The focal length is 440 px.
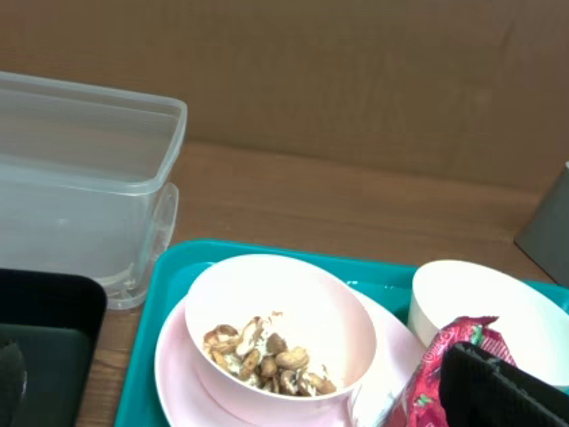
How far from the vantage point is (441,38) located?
1.881ft

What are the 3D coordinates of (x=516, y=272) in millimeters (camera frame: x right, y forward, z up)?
(238, 484, -61)

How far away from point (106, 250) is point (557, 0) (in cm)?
60.1

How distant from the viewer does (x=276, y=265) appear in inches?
12.42

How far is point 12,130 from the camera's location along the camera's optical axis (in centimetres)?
41.2

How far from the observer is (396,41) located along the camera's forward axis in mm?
568

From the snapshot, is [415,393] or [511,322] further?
[511,322]

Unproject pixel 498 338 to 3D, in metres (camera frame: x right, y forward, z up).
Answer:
(0.116, 0.255, -0.068)

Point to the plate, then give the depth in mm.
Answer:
(200, 393), 255 mm

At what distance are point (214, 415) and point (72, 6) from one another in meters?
0.500

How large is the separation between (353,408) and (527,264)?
332mm

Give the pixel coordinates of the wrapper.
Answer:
[435, 364]

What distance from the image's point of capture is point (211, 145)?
59.9 cm

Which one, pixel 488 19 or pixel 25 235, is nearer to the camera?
pixel 25 235

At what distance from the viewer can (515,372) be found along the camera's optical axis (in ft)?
0.271

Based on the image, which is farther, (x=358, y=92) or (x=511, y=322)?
(x=358, y=92)

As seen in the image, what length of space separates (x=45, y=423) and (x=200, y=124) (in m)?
0.438

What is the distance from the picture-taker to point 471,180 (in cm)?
68.0

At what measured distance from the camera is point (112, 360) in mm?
274
